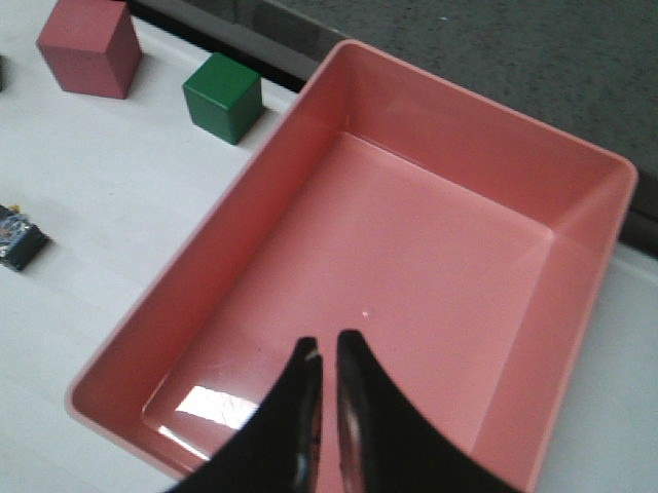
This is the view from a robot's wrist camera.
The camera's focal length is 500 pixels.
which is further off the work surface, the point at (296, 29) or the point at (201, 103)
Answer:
the point at (296, 29)
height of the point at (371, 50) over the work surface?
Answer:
4.0 inches
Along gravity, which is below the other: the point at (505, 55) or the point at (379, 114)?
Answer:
the point at (379, 114)
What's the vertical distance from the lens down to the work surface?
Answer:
15.1 inches
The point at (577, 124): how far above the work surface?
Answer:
3.6 inches
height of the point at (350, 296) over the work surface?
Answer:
0.0 inches
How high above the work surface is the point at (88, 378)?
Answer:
3.8 inches
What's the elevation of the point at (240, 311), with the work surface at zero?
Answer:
0.0 inches
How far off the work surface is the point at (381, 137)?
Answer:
0.7 inches
